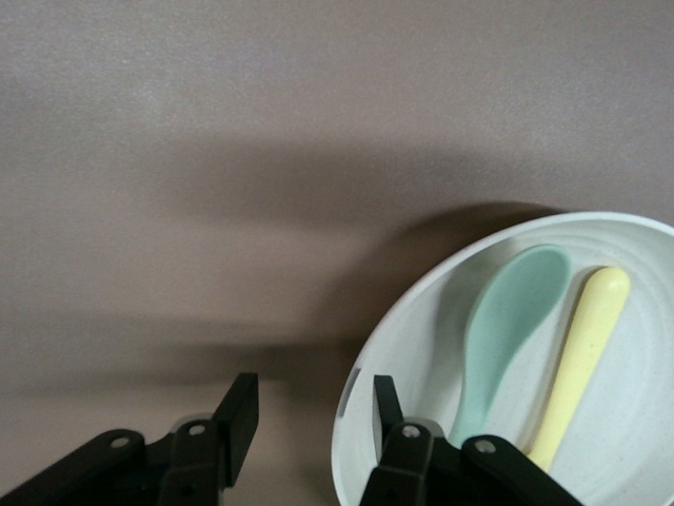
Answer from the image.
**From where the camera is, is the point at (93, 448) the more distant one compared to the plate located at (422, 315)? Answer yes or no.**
no

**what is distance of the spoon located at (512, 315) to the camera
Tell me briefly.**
The spoon located at (512, 315) sits 6.8 inches from the camera.

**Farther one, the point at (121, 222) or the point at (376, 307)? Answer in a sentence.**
Of the point at (121, 222) and the point at (376, 307), the one with the larger depth is the point at (376, 307).

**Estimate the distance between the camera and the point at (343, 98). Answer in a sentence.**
The point at (343, 98) lies at roughly 6.0 inches from the camera.

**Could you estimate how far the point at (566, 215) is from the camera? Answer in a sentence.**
In this image, the depth of the point at (566, 215) is roughly 6.3 inches.

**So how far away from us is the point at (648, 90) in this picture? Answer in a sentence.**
In camera coordinates, the point at (648, 90) has a depth of 6.8 inches.

